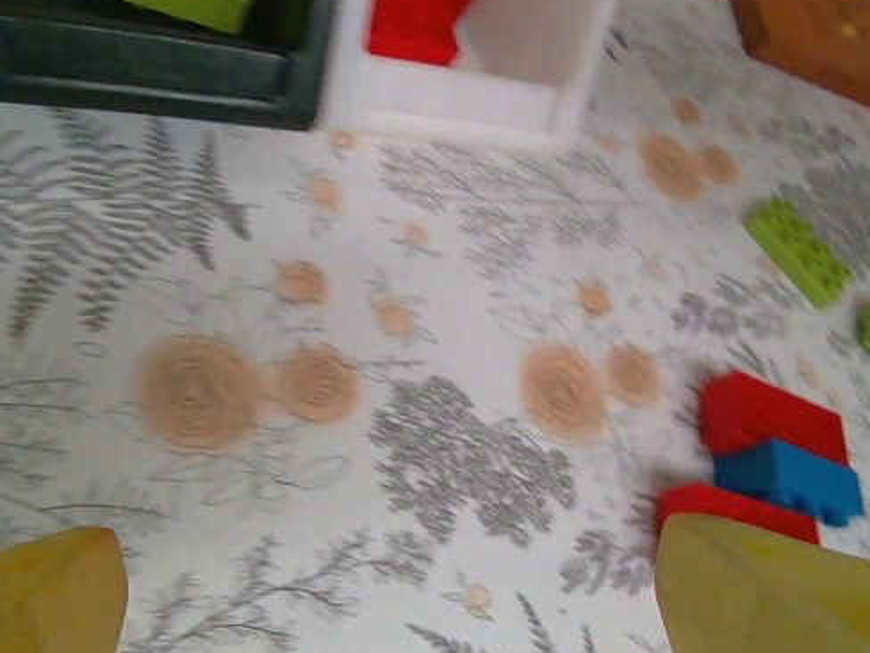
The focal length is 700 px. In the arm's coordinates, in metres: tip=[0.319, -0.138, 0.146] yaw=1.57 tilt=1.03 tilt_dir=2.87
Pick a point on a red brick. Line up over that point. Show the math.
Red brick: at (774, 418)
Spot straight below the gripper: (207, 634)
Gap right in the picture ≈ 0.227 m
Gap up in the picture ≈ 0.086 m
Picture right, in the arm's axes = (cos(yaw), sin(yaw)) = (cos(1.57), sin(1.57)) = (0.001, 1.000)
Picture up, in the arm's axes = (-sin(yaw), cos(yaw)) = (-1.000, 0.001)
Move = gap right × picture right + gap up × picture up = 0.227 × (0.001, 1.000) + 0.086 × (-1.000, 0.001) = (-0.086, 0.227) m
New position = tip + move = (0.319, -0.138) + (-0.086, 0.227) = (0.233, 0.089) m
Length of the move = √((-0.086)² + 0.227²) = 0.243 m
Lined up before the move (within 0.02 m)? 0.243 ≥ 0.02, so no
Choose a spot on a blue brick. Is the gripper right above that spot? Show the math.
Blue brick: at (794, 480)
Spot straight below the gripper: (207, 634)
Gap right in the picture ≈ 0.218 m
Gap up in the picture ≈ 0.056 m
Picture right, in the arm's axes = (cos(yaw), sin(yaw)) = (cos(1.57), sin(1.57)) = (0.001, 1.000)
Picture up, in the arm's axes = (-sin(yaw), cos(yaw)) = (-1.000, 0.001)
Move = gap right × picture right + gap up × picture up = 0.218 × (0.001, 1.000) + 0.056 × (-1.000, 0.001) = (-0.056, 0.218) m
New position = tip + move = (0.319, -0.138) + (-0.056, 0.218) = (0.263, 0.080) m
Length of the move = √((-0.056)² + 0.218²) = 0.225 m
Lined up (within 0.02 m)? 0.225 ≥ 0.02, so no
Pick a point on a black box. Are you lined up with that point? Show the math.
Black box: at (123, 56)
Spot straight below the gripper: (207, 634)
Gap right in the picture ≈ -0.054 m
Gap up in the picture ≈ 0.164 m
Picture right, in the arm's axes = (cos(yaw), sin(yaw)) = (cos(1.57), sin(1.57)) = (0.001, 1.000)
Picture up, in the arm's axes = (-sin(yaw), cos(yaw)) = (-1.000, 0.001)
Move = gap right × picture right + gap up × picture up = -0.054 × (0.001, 1.000) + 0.164 × (-1.000, 0.001) = (-0.164, -0.054) m
New position = tip + move = (0.319, -0.138) + (-0.164, -0.054) = (0.155, -0.192) m
Length of the move = √((-0.164)² + (-0.054)²) = 0.173 m
Lined up (within 0.02 m)? 0.173 ≥ 0.02, so no
